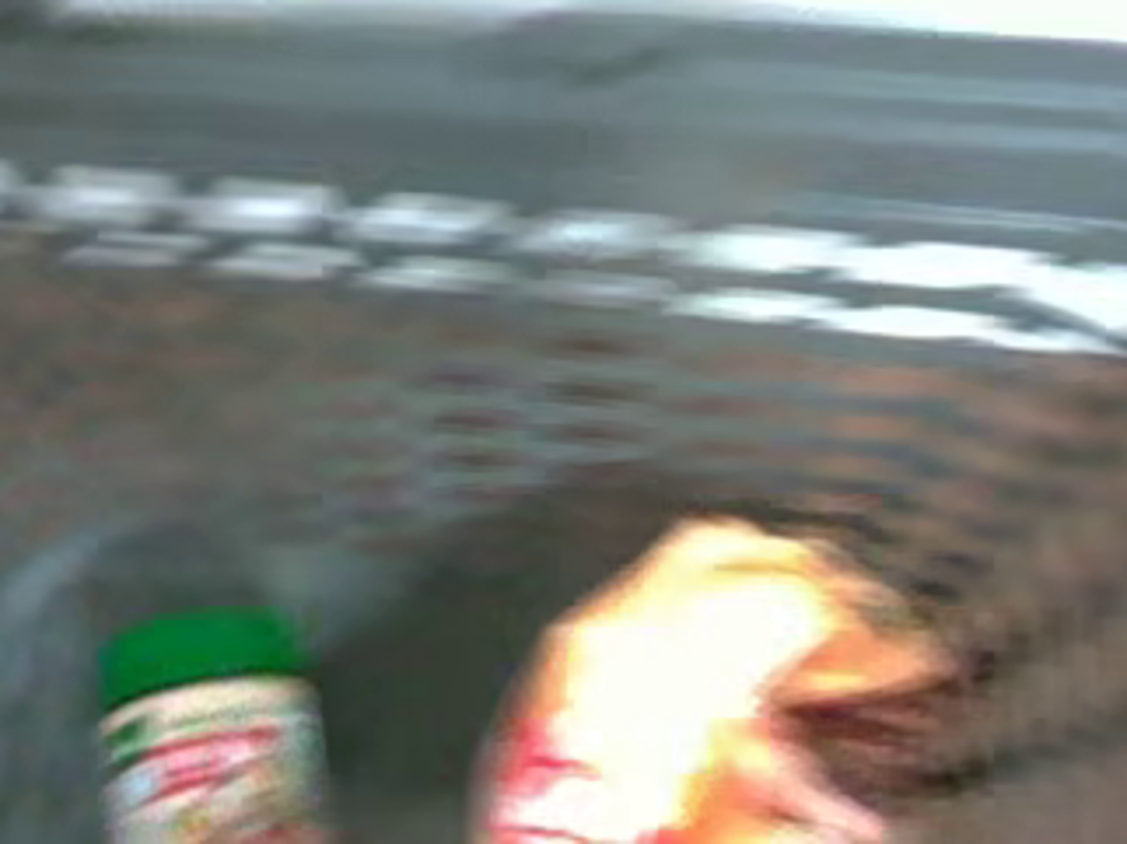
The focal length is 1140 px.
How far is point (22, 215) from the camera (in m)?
0.259
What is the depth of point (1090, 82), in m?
0.201
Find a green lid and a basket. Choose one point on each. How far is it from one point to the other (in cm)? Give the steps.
Green lid: at (208, 646), depth ≈ 37.6 cm
Basket: at (75, 313), depth ≈ 29.7 cm
Gap across the image ≈ 9.4 cm
Depth gap = 37.6 - 29.7 = 7.9 cm
Total distance = sqrt(gap across the image^2 + depth gap^2) = sqrt(9.4^2 + 7.9^2) = 12.3 cm
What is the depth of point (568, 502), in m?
0.364
